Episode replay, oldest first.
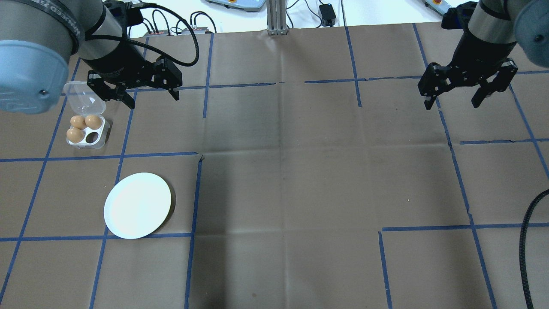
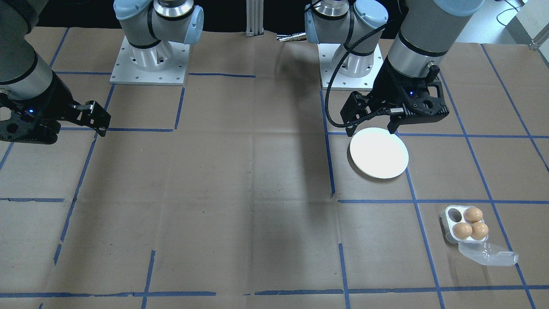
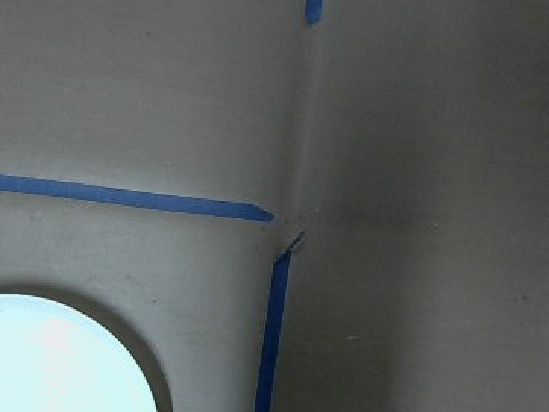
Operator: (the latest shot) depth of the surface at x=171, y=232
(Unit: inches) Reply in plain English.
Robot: 17.3 inches from the camera.
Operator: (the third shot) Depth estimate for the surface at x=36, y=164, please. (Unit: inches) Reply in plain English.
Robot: Looks like 17.2 inches.
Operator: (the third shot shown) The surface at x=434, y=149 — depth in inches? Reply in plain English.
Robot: The surface at x=434, y=149 sits about 17.3 inches away.
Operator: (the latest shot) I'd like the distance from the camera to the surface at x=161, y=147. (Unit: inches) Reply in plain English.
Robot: The depth is 17.2 inches.
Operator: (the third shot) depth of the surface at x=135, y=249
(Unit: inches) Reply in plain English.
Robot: Depth: 17.3 inches.
